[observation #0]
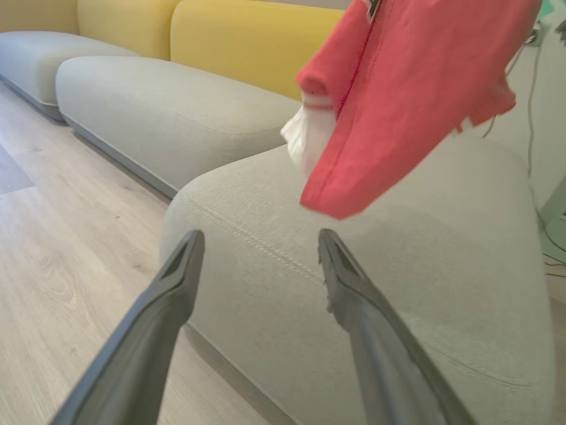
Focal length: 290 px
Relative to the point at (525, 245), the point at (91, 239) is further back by 33.9 centimetres.
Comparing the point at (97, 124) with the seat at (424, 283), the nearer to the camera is the seat at (424, 283).
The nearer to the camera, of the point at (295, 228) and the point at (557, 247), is the point at (295, 228).
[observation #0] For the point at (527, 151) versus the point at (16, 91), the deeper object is the point at (16, 91).
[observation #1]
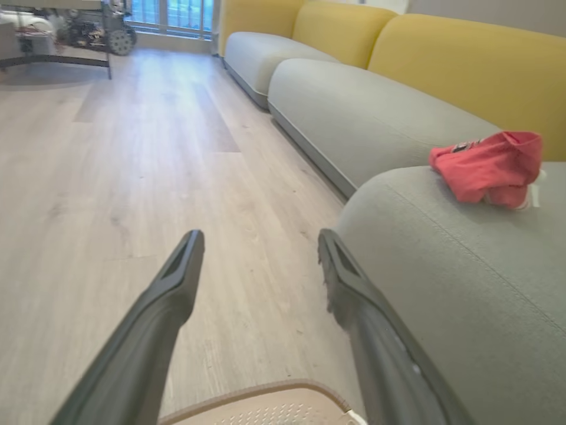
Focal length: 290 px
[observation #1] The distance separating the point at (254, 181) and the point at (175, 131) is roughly 53.9 centimetres.
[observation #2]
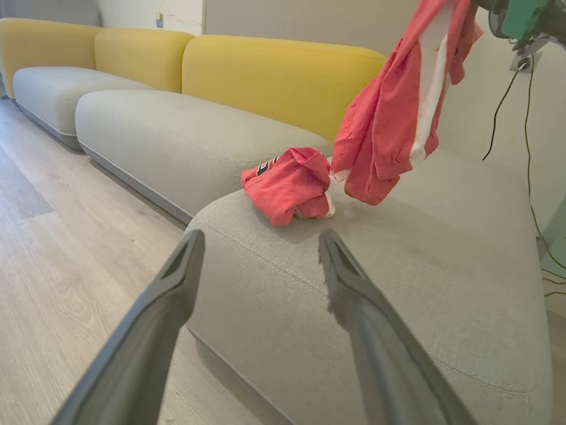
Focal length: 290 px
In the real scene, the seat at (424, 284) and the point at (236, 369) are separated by 33.0 centimetres, point to point.
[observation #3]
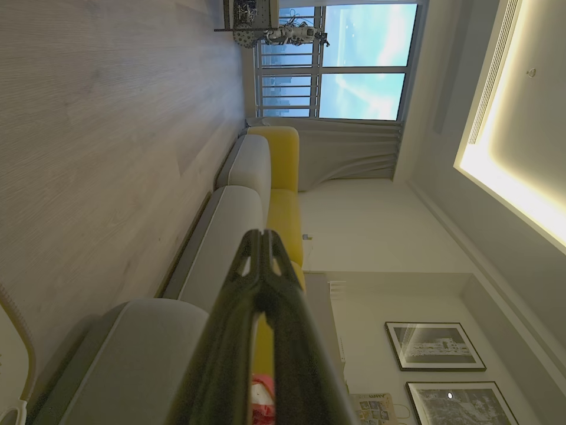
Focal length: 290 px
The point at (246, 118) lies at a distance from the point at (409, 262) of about 247.8 centimetres.
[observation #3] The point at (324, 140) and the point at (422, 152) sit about 141.9 centimetres from each other.
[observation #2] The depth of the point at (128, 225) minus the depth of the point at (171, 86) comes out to -71.7 centimetres.
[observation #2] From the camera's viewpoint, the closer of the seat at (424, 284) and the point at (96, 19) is the seat at (424, 284).
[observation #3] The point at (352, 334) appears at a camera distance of 236.9 centimetres.
